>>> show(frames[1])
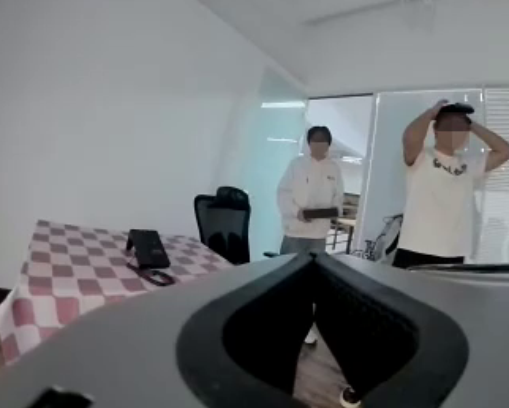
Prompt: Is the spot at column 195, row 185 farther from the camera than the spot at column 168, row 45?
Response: Yes.

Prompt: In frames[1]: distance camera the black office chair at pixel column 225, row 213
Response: Looks like 195 centimeters.

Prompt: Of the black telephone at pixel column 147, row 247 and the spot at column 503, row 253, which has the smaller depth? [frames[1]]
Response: It looks like the black telephone at pixel column 147, row 247 is nearer.

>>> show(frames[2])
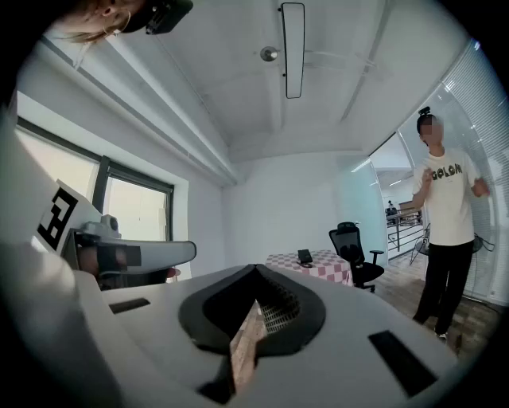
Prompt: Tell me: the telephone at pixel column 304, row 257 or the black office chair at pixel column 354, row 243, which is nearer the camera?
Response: The closer one is the telephone.

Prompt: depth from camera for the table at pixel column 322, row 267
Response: Depth: 90 centimeters.

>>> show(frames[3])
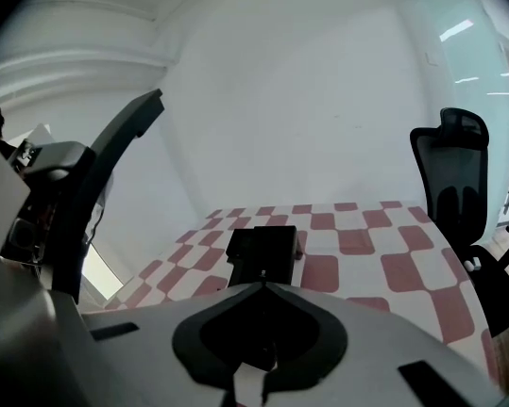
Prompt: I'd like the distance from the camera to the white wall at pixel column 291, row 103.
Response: It's 80 centimeters away.

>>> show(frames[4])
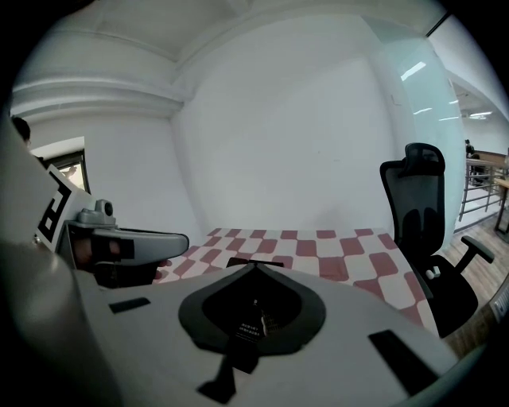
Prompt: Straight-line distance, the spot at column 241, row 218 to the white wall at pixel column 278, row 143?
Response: Straight line: 82 centimeters.

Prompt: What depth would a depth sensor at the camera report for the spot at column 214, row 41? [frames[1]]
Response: It's about 184 centimeters away.

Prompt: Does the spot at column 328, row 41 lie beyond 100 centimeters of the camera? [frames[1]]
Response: Yes.

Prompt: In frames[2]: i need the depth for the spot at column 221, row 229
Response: I'd estimate 230 centimeters.

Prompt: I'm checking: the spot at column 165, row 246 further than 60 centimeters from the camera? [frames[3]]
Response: Yes.

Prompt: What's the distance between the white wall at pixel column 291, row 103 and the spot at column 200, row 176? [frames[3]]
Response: Approximately 102 centimeters.

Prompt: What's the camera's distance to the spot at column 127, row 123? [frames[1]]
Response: Roughly 161 centimeters.

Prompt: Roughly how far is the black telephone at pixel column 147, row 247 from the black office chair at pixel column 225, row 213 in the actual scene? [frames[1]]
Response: My estimate is 100 centimeters.

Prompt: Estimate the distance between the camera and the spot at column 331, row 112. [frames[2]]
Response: Close to 215 centimeters.

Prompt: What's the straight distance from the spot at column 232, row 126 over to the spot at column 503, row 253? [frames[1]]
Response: Around 270 centimeters, point to point.

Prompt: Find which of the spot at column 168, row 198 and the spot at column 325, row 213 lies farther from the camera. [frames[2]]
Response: The spot at column 325, row 213 is the farther one.

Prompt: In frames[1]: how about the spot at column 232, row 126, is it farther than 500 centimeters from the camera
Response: No.

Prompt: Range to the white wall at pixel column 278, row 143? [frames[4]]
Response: It's 89 centimeters away.

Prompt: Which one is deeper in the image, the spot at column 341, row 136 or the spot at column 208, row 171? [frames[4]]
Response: The spot at column 208, row 171 sits farther back.

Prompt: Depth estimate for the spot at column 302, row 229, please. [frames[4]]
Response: Estimated at 105 centimeters.

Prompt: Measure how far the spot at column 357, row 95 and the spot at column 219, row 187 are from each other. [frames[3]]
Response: ~128 centimeters

